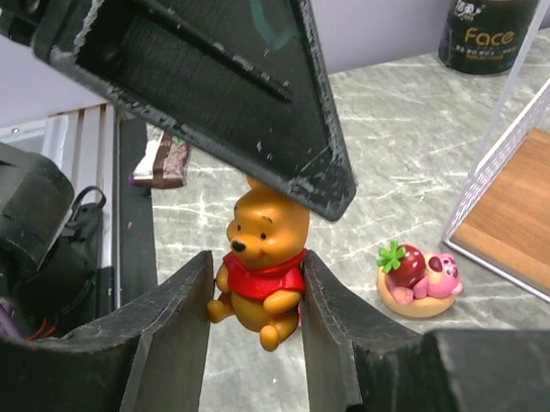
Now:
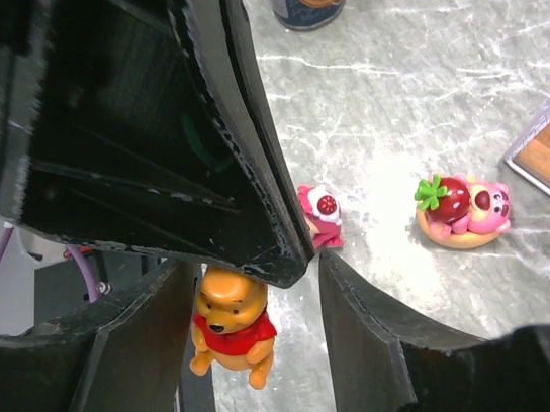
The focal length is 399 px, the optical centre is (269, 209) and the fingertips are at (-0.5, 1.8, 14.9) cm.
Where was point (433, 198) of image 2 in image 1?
[394, 260]
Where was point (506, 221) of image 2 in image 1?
[458, 283]
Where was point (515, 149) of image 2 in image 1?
[449, 232]
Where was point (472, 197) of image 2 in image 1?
[426, 261]
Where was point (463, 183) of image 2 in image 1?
[417, 249]
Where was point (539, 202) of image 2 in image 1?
[479, 274]
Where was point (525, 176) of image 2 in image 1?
[462, 252]
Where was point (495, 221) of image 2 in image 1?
[450, 283]
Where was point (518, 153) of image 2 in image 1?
[453, 234]
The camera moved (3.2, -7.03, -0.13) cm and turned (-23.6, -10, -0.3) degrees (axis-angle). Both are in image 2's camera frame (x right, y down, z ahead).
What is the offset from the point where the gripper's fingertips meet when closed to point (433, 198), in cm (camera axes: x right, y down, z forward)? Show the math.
In image 1: (394, 260)
Lens distortion: small
Without the rotation = (394, 260) rotated by (23.6, 10, 0.3) degrees = (483, 90)
Disparity in y = 90 - 198 = -108 px
Pixels from centre = 90 - 209 = -119 px
Depth = (focal length * move down - pixels from centre * move ahead) / disparity = (399 * (-7.03) - (-119) * (-0.13)) / (-108) = (-2804.97 - 15.47) / (-108) = -2820.44 / (-108) = 26.1 cm
Right of the camera = (x - centre x) * depth / focal length = (433 - 269) * 26.1 / 399 = 10.7 cm
Down from the camera = (y - centre y) * depth / focal length = (198 - 209) * 26.1 / 399 = -0.7 cm
Offset = (right, down, depth) - fingertips = (10.7, -0.7, 26.1) - (-0.5, 1.8, 14.9) = (11.2, -2.5, 11.2) cm
Between the fingers? no
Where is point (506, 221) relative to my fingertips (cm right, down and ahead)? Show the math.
In image 1: (458, 283)
Lens distortion: small
Without the rotation = (458, 283) rotated by (23.6, 10, 0.3) degrees = (555, 116)
Disparity in y = 116 - 221 = -105 px
Pixels from centre = 116 - 209 = -93 px
Depth = (focal length * move down - pixels from centre * move ahead) / disparity = (399 * (-7.03) - (-93) * (-0.13)) / (-105) = (-2804.97 - 12.09) / (-105) = -2817.06 / (-105) = 26.8 cm
Right of the camera ≈ 16.1 cm
Down from the camera ≈ 0.8 cm
Offset = (right, down, depth) - fingertips = (16.1, 0.8, 26.8) - (-0.5, 1.8, 14.9) = (16.6, -1.0, 11.9) cm
Between the fingers? no
